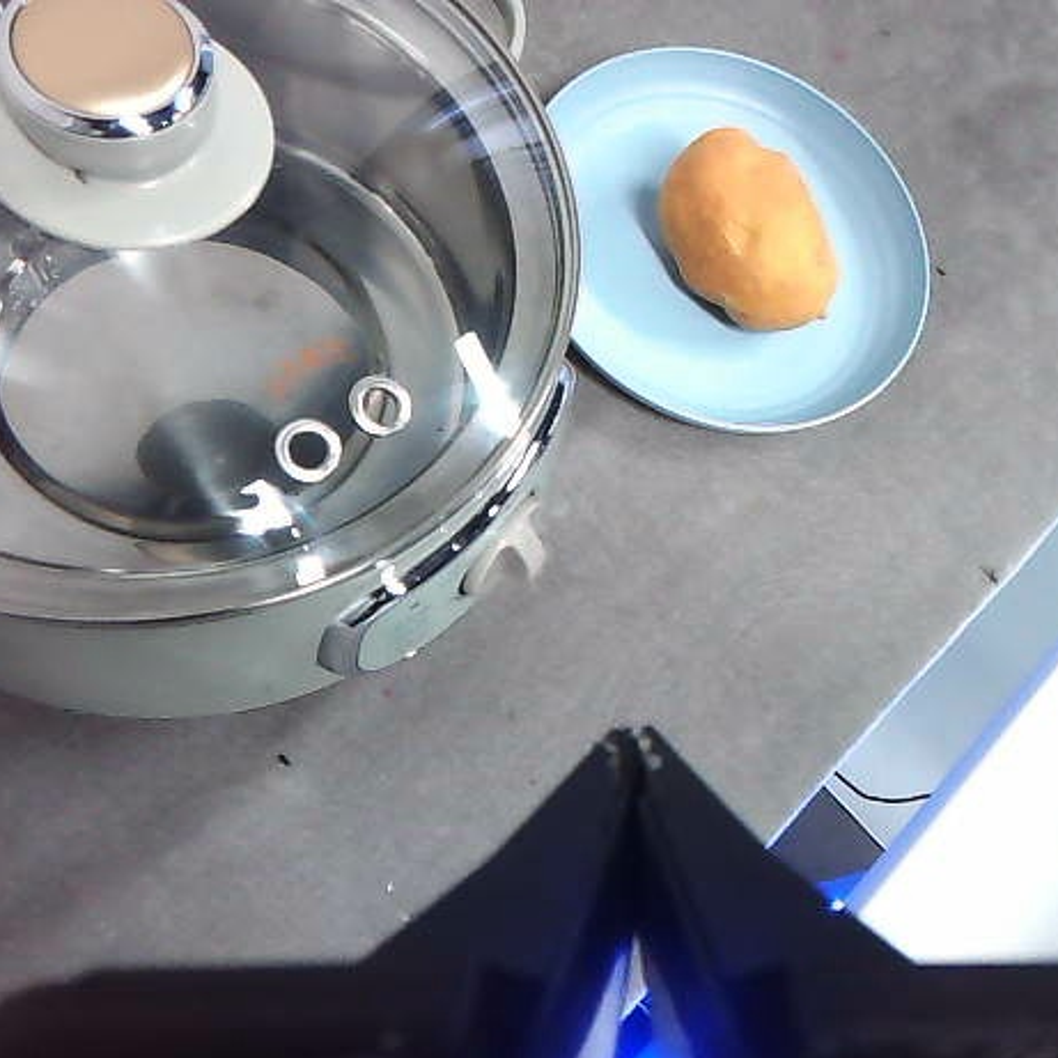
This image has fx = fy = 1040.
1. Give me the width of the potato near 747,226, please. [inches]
The real width of the potato near 747,226 is roughly 2.7 inches.
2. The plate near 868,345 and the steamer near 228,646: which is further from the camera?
Comparing the steamer near 228,646 and the plate near 868,345, the more distant object is the plate.
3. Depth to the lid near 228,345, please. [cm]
The distance between the lens and the lid near 228,345 is 39.1 centimetres.
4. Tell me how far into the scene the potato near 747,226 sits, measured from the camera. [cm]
The potato near 747,226 has a depth from the camera of 45.1 centimetres.
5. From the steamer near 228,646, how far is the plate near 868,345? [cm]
In the real scene, the steamer near 228,646 and the plate near 868,345 are separated by 33.4 centimetres, point to point.
